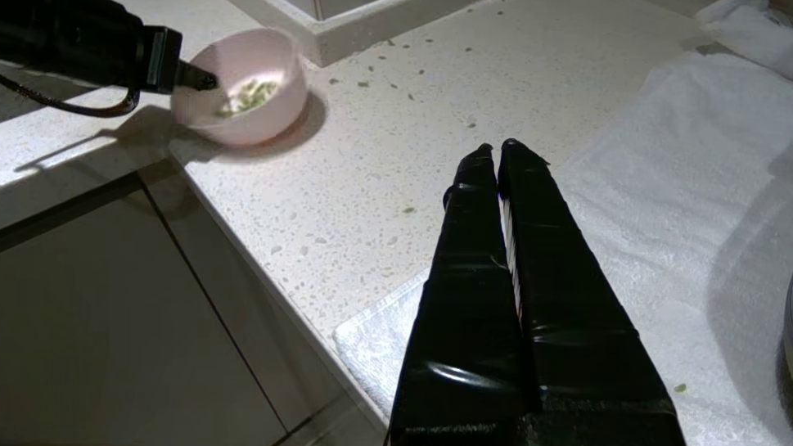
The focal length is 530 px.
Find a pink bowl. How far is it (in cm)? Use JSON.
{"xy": [250, 56], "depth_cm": 52.9}
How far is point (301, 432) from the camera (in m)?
1.044
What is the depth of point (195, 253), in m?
0.637
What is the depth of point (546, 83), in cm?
55.7
